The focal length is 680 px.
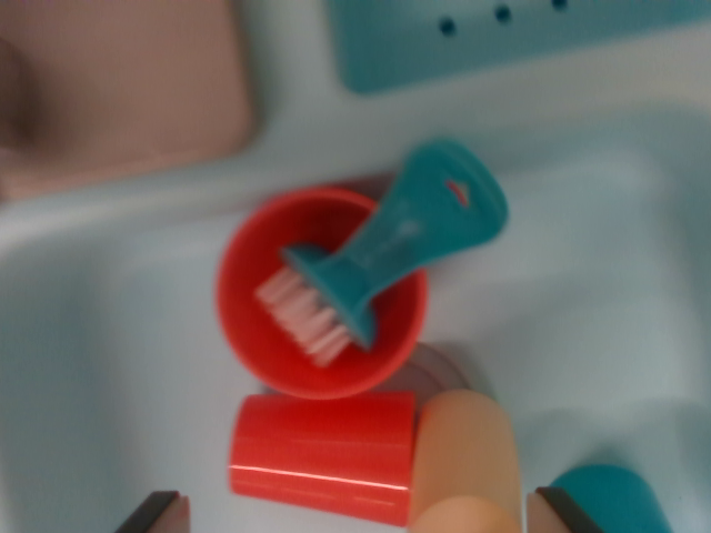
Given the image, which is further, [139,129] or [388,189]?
[388,189]

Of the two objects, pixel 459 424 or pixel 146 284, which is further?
pixel 146 284

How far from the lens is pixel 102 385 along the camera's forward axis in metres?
0.227

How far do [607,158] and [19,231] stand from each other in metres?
0.165

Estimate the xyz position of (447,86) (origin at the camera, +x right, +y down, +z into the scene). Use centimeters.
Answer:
(2.0, -4.3, 15.7)

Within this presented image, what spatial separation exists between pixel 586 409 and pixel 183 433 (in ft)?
0.442

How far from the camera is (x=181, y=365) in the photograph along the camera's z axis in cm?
23.0

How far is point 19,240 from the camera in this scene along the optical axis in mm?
173

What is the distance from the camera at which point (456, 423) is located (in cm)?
19.2

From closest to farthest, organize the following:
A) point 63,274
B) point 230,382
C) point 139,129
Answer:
point 139,129 → point 63,274 → point 230,382

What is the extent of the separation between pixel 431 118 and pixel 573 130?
41 millimetres

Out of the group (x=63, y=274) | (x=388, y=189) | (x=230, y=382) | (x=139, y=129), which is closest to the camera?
(x=139, y=129)

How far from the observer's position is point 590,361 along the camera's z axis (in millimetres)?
220

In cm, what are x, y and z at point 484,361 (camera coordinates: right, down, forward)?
(4.1, 2.9, 22.3)

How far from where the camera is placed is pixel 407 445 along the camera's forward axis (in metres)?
0.193

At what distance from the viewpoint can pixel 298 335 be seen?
0.651 ft

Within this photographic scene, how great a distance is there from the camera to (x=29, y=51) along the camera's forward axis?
0.145m

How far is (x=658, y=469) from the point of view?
22.2 cm

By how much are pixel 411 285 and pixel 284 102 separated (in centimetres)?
5.9

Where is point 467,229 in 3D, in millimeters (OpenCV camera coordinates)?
(25, -11, 157)

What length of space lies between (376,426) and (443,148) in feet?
0.287

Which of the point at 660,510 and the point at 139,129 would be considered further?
the point at 660,510

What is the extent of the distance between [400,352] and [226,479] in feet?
0.295
